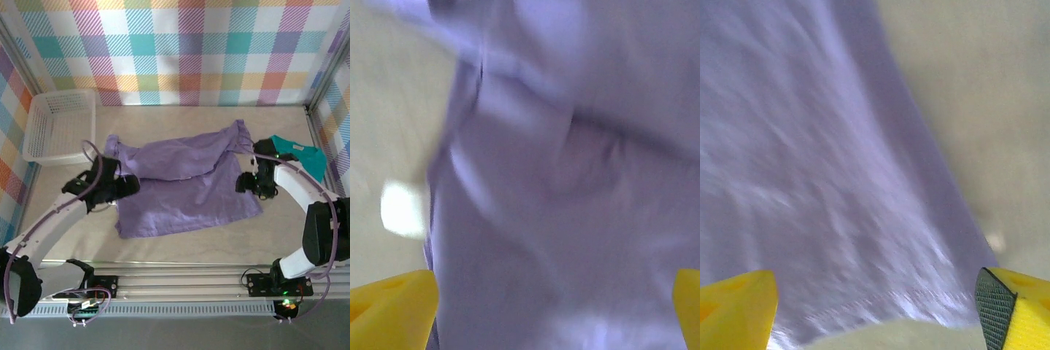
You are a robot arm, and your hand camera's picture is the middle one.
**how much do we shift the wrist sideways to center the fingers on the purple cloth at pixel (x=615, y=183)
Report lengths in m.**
0.052 m to the right

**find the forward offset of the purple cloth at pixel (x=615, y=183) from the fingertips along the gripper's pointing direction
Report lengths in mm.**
145 mm

